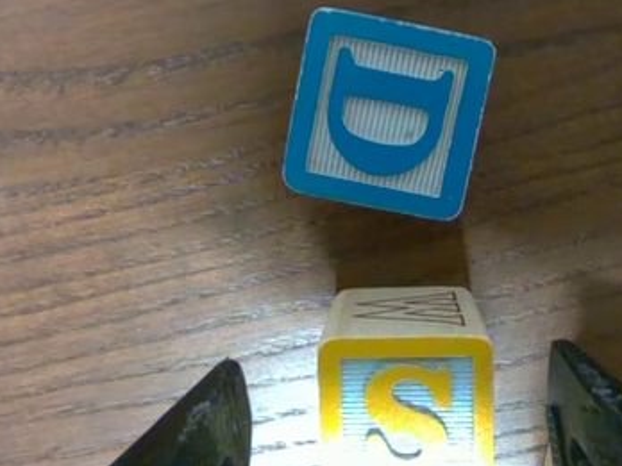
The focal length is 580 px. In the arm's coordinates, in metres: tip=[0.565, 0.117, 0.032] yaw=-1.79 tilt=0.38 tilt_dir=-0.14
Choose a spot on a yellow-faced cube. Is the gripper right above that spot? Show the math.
Yellow-faced cube: at (408, 350)
Spot straight below the gripper: (379, 394)
Error right in the picture ≈ 0.005 m
Error up in the picture ≈ 0.008 m
Picture right, in the arm's axes = (cos(yaw), sin(yaw)) = (cos(-1.79), sin(-1.79)) = (-0.217, -0.976)
Picture up, in the arm's axes = (-sin(yaw), cos(yaw)) = (0.976, -0.217)
Move = error right × picture right + error up × picture up = 0.005 × (-0.217, -0.976) + 0.008 × (0.976, -0.217) = (0.007, -0.007) m
Target = tip + move = (0.565, 0.117) + (0.007, -0.007) = (0.572, 0.110) m
Length of the move = √(0.007² + (-0.007)²) = 0.010 m
Lined up (within 0.02 m)? 0.010 < 0.02, so yes
